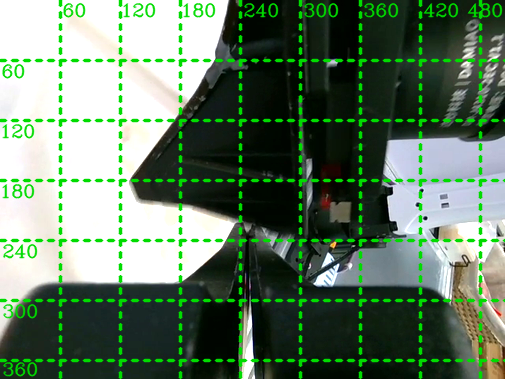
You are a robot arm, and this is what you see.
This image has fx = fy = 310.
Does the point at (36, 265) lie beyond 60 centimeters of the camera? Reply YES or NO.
NO

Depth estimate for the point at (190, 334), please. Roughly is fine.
3 centimeters

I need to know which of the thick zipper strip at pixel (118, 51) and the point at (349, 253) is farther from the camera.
the point at (349, 253)

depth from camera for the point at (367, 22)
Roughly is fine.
7 centimeters

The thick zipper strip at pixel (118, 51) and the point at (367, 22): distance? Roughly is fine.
38 centimeters

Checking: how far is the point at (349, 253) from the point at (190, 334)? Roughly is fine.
55 centimeters

